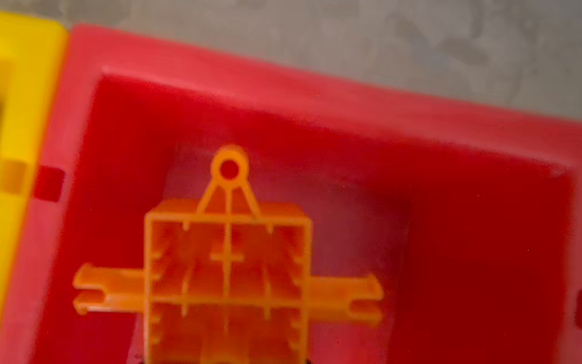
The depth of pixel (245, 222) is 0.081 m.
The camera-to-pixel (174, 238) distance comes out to 0.084 m.
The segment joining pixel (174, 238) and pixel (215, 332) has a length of 0.021 m.
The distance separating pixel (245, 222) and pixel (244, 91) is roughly 0.026 m.
